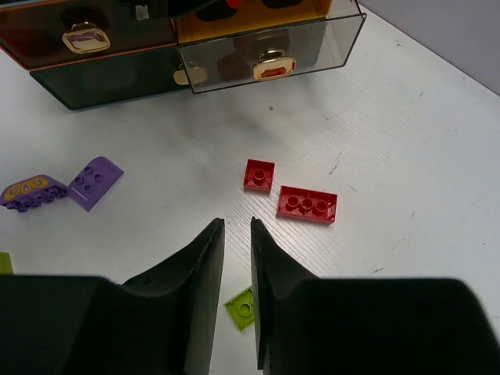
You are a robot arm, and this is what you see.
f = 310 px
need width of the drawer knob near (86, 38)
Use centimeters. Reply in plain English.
The real width of the drawer knob near (86, 38) is roughly 2.7cm.
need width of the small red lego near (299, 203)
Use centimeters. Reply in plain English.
The real width of the small red lego near (299, 203) is roughly 3.4cm.
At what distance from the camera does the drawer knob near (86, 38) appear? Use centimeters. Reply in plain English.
The camera is separated from the drawer knob near (86, 38) by 28.5cm.
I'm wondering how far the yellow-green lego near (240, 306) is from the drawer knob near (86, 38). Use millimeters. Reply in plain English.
The distance from the drawer knob near (86, 38) to the yellow-green lego near (240, 306) is 301mm.
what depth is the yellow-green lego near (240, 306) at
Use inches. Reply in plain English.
The yellow-green lego near (240, 306) appears at a camera distance of 12.4in.
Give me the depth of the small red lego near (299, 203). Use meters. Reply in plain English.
From the viewpoint of this photo, the small red lego near (299, 203) is 0.348m away.
